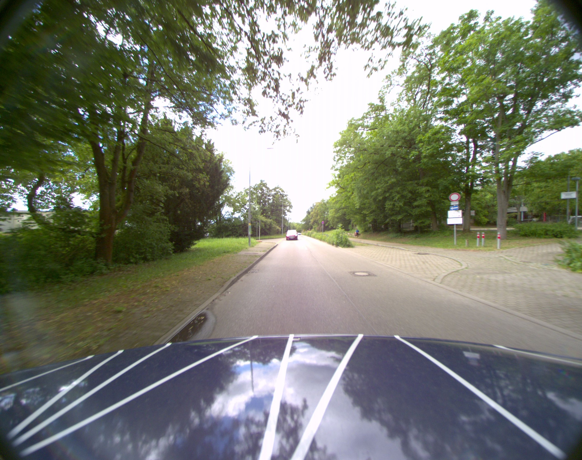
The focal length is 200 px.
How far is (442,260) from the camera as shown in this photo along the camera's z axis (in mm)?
10541

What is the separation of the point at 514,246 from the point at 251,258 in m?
16.0

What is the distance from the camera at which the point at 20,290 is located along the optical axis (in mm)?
4889

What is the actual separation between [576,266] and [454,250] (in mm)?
7905

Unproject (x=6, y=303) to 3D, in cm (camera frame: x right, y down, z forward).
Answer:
(-622, 154, 445)

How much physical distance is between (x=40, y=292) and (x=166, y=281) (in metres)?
2.75

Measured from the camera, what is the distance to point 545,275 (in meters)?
6.55

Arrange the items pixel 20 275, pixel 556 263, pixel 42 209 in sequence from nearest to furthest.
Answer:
1. pixel 20 275
2. pixel 42 209
3. pixel 556 263

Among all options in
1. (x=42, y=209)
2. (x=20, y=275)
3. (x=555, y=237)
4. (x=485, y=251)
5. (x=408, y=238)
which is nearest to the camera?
(x=20, y=275)

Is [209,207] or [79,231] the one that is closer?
[79,231]

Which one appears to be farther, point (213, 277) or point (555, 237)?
point (555, 237)

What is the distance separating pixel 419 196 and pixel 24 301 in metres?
23.9

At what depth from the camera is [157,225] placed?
37.7 ft

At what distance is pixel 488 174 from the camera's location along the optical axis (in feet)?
50.2

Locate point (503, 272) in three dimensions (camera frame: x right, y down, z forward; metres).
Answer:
(7.51, 1.42, 7.28)

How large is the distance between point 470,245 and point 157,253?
20095 millimetres

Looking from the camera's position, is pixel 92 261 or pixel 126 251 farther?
pixel 126 251

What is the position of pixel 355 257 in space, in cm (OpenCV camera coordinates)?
(380, 154, 1222)

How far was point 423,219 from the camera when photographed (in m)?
19.3

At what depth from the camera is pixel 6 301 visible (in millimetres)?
4480

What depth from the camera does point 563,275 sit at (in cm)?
643

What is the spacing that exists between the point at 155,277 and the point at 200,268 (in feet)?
5.63

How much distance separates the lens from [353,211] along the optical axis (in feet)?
103
